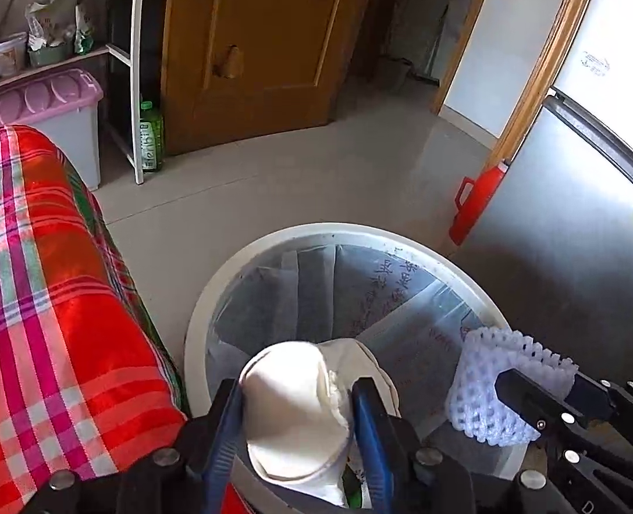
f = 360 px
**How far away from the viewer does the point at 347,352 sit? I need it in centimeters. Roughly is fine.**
15 centimeters

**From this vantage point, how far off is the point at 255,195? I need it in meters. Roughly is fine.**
1.08 meters

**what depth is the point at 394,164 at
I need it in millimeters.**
1477 millimeters

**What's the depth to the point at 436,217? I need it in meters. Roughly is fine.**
1.26 meters

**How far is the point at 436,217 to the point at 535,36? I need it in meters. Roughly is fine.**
1.52 meters

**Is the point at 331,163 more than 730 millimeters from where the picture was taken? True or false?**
True

